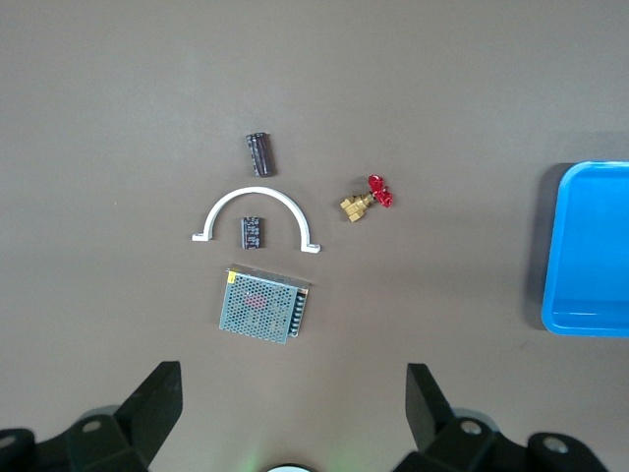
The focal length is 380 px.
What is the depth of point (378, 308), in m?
0.623
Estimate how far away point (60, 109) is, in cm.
58.6
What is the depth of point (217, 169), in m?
0.593
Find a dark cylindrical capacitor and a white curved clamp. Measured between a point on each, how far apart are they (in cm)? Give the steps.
Dark cylindrical capacitor: at (258, 142), depth ≈ 56.1 cm
White curved clamp: at (201, 236), depth ≈ 59.0 cm
Offset across the image ≈ 16.7 cm
Depth offset = 59.0 - 56.1 = 2.9 cm
Straight-line distance = sqrt(offset across the image^2 + depth offset^2) = sqrt(16.7^2 + 2.9^2) = 16.9 cm
